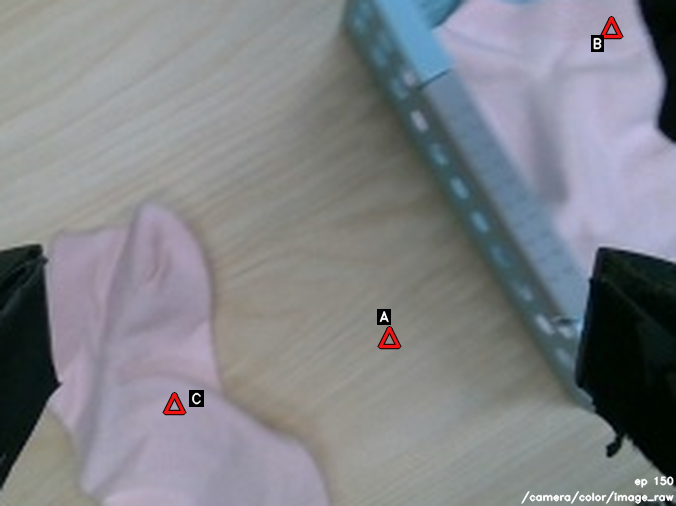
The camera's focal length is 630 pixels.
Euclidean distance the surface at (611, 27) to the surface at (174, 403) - 229 millimetres
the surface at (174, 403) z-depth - 250 millimetres
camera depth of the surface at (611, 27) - 257 millimetres
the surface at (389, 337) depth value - 263 millimetres
